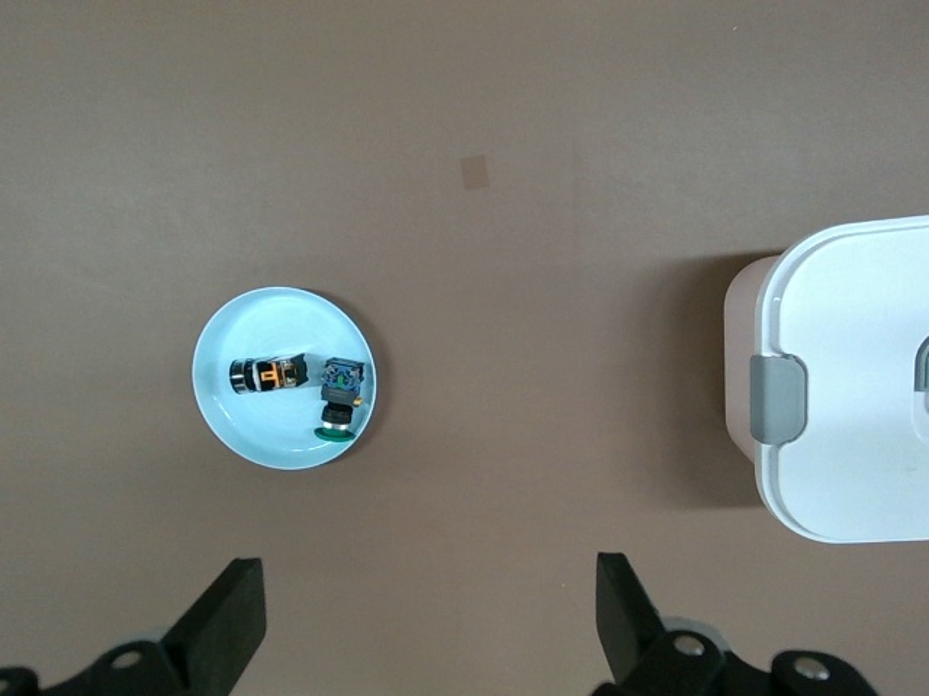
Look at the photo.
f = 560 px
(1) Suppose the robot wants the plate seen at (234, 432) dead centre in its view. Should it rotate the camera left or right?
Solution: left
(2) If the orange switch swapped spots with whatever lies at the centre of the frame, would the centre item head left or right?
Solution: left
